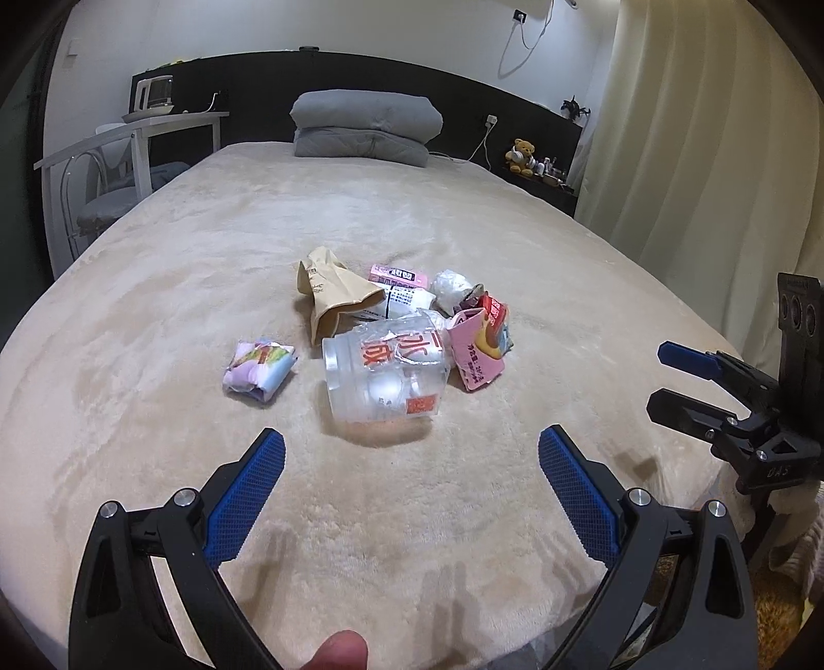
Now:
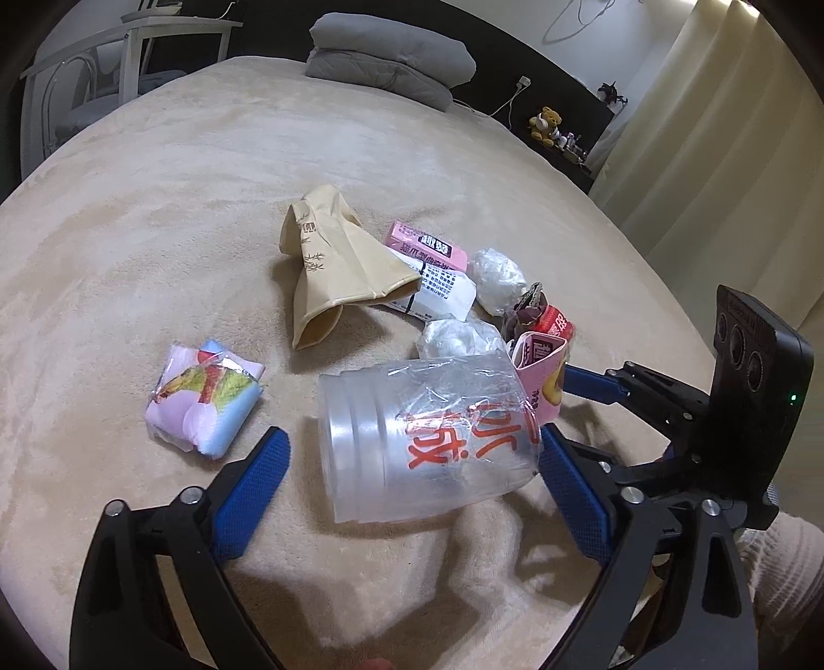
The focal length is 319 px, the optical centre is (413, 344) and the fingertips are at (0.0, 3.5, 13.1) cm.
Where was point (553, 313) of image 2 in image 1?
[487, 300]
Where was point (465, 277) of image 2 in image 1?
[424, 291]
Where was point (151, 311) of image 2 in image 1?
[220, 329]
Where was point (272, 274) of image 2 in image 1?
[295, 307]
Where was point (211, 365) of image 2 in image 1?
[263, 346]
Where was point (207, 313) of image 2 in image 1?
[257, 329]
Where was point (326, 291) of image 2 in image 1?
[325, 302]
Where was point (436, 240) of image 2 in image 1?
[403, 271]
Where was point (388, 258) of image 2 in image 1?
[362, 282]
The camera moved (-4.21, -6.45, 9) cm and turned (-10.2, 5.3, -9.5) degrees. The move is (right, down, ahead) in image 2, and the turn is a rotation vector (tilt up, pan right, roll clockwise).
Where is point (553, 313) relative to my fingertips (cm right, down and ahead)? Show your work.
Match in image 1: (487, 300)
Lens distortion: too large to triangulate
Depth ≈ 19.9 cm
Right of the camera ≈ 9.4 cm
Down from the camera ≈ -2.1 cm
Offset = (right, down, depth) − fingertips = (9.4, -2.1, 19.9) − (0.0, 3.5, 13.1) = (9.4, -5.6, 6.8) cm
Between the fingers? no
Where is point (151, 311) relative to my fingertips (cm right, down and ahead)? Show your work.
Match in image 1: (220, 329)
Lens distortion: significant, but it mostly cancels in the depth
Without the rotation = (220, 329) rotated by (10.2, -5.3, 9.5) degrees = (180, 230)
Parallax in y = 230 − 311 = -81 px
Pixels from centre = 230 − 344 = -114 px
Depth = (focal length × move down − pixels from centre × move ahead) ÷ parallax = (319 × (-6.45) − (-114) × 9) ÷ (-81) = (-2057.55 − (-1026)) ÷ (-81) = -1031.55 ÷ (-81) = 12.7 cm
Right of the camera ≈ -14.1 cm
Down from the camera ≈ -1.8 cm
Offset = (right, down, depth) − fingertips = (-14.1, -1.8, 12.7) − (0.0, 3.5, 13.1) = (-14.1, -5.3, -0.4) cm
Between the fingers? no
